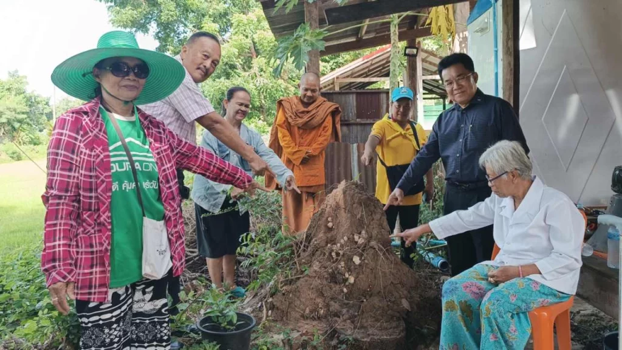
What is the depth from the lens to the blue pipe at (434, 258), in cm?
417.8
